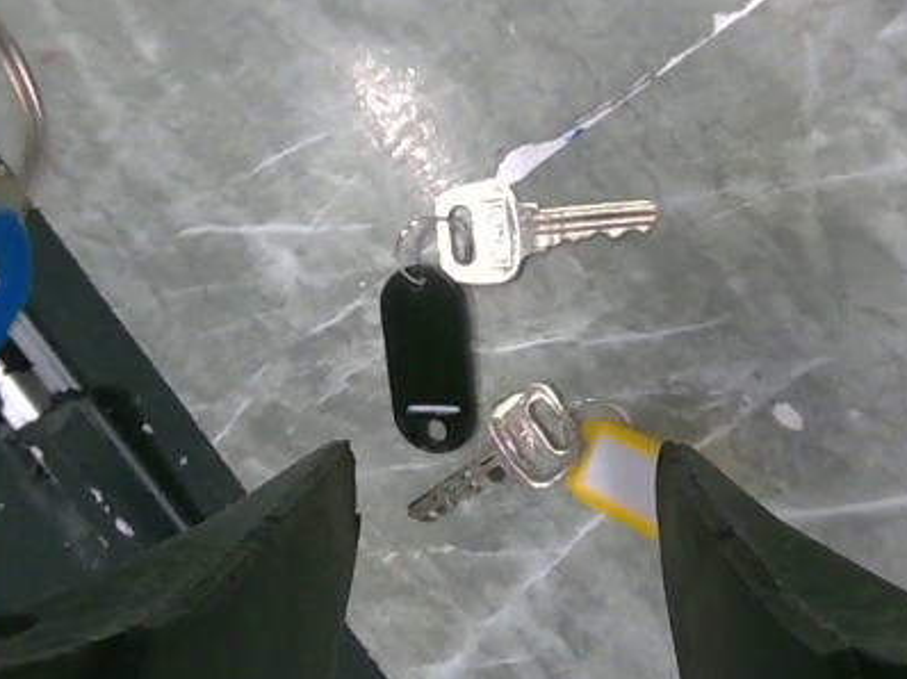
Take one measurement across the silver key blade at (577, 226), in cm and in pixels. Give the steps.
Physical span ~ 3.2 cm
Edges: (523, 229), (655, 223)
Apparent span = sqrt((655 - 523)**2 + (229 - 223)**2) = 132 px
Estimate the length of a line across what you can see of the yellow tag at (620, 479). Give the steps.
Physical span ~ 2.2 cm
Edges: (611, 516), (634, 430)
Apparent span = sqrt((634 - 611)**2 + (516 - 430)**2) = 89 px
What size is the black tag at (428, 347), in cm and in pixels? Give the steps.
Physical span ~ 4.9 cm
Edges: (419, 264), (440, 452)
Apparent span = sqrt((440 - 419)**2 + (452 - 264)**2) = 189 px
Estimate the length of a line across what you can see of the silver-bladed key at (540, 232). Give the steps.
Physical span ~ 5.1 cm
Edges: (438, 232), (648, 232)
Apparent span = 648 - 438 = 210 px
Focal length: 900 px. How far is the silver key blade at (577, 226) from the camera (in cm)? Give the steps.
Distance from the camera = focal length * physical span / apparent span = 900 * 3.2 / 132 = 21.8 cm
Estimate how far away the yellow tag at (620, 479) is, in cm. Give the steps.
Distance from the camera = focal length * physical span / apparent span = 900 * 2.2 / 89 = 22.2 cm
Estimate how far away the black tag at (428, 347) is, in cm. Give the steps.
Distance from the camera = focal length * physical span / apparent span = 900 * 4.9 / 189 = 23.3 cm
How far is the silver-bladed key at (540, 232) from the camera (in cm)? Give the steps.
Distance from the camera = focal length * physical span / apparent span = 900 * 5.1 / 210 = 21.9 cm
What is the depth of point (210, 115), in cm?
22.5
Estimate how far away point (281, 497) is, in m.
0.117
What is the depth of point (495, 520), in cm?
23.6
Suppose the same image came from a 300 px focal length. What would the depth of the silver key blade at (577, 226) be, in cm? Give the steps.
Distance from the camera = focal length * physical span / apparent span = 300 * 3.2 / 132 = 7.3 cm
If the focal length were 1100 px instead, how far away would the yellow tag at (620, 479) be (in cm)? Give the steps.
Distance from the camera = focal length * physical span / apparent span = 1100 * 2.2 / 89 = 27.2 cm
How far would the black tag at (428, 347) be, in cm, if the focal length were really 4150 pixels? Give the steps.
Distance from the camera = focal length * physical span / apparent span = 4150 * 4.9 / 189 = 107.6 cm
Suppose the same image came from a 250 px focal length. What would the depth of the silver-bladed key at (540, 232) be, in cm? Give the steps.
Distance from the camera = focal length * physical span / apparent span = 250 * 5.1 / 210 = 6.1 cm
